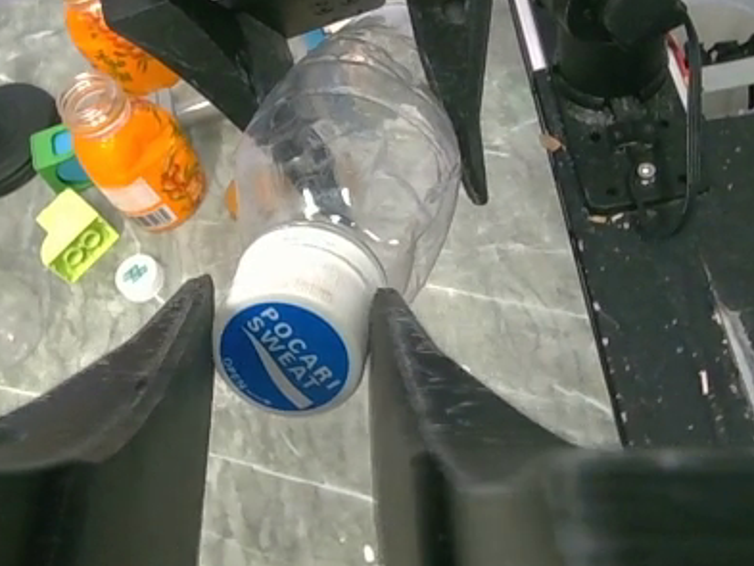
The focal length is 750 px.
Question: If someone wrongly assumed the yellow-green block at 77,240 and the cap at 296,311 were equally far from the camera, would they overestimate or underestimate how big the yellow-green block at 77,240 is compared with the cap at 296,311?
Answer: Underestimate

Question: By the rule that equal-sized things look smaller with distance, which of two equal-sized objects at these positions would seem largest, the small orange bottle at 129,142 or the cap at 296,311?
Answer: The cap

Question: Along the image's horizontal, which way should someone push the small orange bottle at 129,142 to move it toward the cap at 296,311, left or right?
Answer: Right

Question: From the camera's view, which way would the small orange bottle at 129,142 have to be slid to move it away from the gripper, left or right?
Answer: Left

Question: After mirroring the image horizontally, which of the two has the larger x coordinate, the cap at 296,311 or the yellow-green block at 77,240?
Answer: The yellow-green block

